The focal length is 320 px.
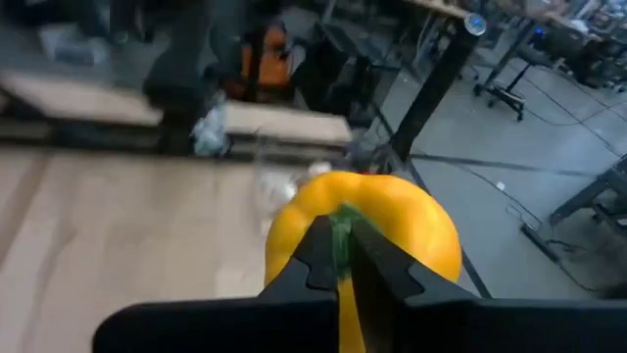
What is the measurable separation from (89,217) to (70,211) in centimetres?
2.6

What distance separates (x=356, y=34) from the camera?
2.343m

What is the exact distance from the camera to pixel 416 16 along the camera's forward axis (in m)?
3.462

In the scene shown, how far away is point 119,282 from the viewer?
0.384 meters

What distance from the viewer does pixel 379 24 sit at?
350.5 centimetres

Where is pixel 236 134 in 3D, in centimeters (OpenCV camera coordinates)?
(-15.4, -8.2, 60.9)

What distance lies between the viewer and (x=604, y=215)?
229.8 cm

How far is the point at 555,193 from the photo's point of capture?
9.015 ft

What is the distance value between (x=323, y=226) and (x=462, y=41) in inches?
75.19

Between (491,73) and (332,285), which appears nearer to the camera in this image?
(332,285)

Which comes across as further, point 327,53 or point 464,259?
point 327,53

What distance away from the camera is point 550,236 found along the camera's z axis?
2.273 metres

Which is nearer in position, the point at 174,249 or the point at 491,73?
the point at 174,249

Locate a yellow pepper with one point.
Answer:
[404,220]

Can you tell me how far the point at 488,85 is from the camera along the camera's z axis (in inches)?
149.70

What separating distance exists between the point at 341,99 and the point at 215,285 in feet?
6.496

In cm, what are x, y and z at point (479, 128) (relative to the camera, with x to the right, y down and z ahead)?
(162.5, -48.7, 317.9)

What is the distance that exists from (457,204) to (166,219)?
209.2 cm
